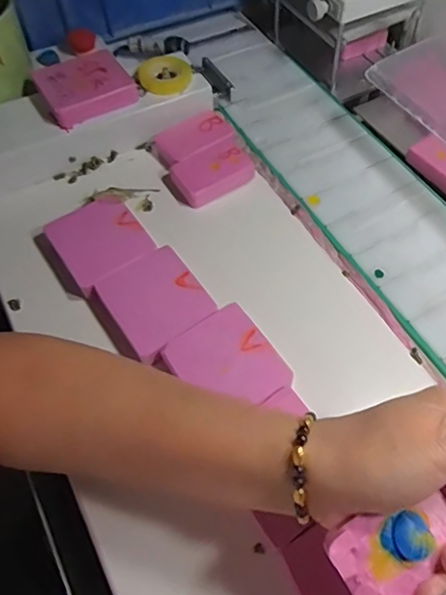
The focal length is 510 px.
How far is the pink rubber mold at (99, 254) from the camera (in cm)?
43.3
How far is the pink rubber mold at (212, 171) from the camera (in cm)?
48.6
